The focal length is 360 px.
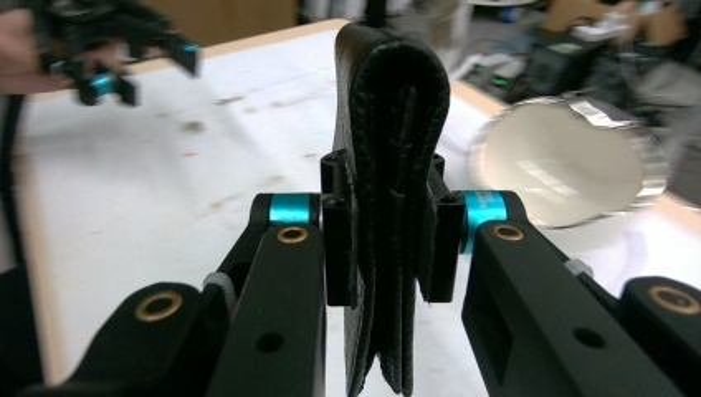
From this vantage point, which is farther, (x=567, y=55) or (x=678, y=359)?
(x=567, y=55)

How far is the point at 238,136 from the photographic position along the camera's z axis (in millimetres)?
433

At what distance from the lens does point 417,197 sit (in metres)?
0.088

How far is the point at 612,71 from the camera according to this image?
4.623ft

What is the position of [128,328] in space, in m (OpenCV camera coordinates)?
(-0.034, 0.020, 0.054)

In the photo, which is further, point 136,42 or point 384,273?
point 136,42

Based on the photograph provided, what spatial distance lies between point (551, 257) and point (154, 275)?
1.012 feet

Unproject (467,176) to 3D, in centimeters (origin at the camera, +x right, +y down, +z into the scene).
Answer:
(12.2, -2.3, 37.6)

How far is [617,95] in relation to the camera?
56.30 inches

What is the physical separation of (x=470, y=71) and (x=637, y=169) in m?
1.704

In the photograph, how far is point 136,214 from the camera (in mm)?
342

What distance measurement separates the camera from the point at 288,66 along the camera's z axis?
56.7 cm

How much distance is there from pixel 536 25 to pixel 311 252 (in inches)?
122.44

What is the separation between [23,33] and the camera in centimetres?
30.6

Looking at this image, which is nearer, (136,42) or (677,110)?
(136,42)

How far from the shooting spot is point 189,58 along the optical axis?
34.6 centimetres

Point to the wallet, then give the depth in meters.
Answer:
[387, 149], 0.085 meters

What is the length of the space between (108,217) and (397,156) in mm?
350
